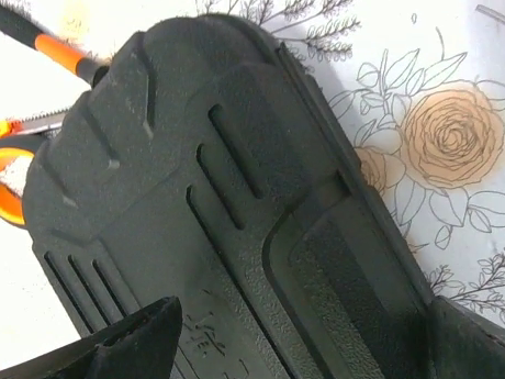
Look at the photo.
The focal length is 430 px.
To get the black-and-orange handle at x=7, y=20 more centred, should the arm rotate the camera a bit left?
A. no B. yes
B
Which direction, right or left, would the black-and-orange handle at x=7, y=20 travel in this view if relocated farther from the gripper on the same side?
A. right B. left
B
